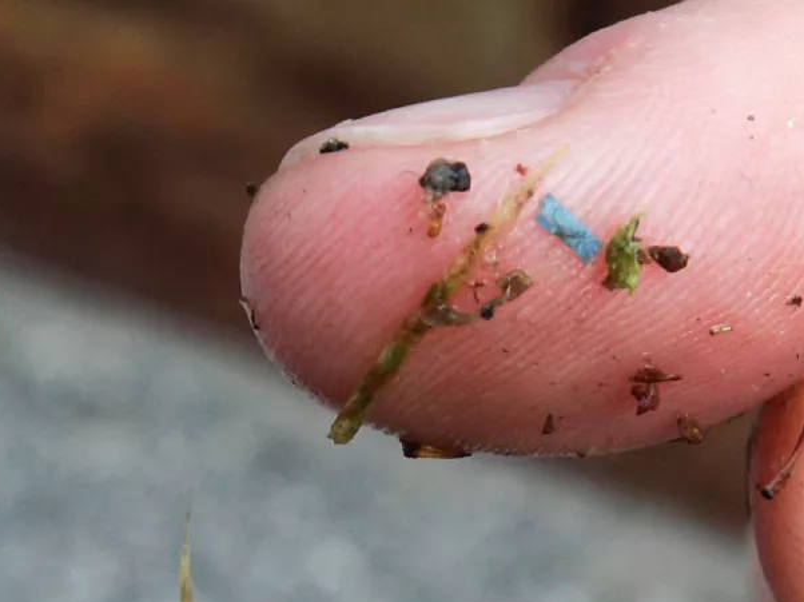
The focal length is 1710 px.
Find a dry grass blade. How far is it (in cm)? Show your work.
Position in the image: (437, 303)
Edges: (331, 438), (562, 150)
Apparent size = sqrt((562 - 331)**2 + (438 - 150)**2) = 369 px
Actual size ~ 1.7 cm
Distance = focal length * actual size / apparent size = 1710 * 1.7 / 369 = 7.9 cm
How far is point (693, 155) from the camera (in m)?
0.079
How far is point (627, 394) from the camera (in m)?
0.083
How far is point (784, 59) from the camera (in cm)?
8.0
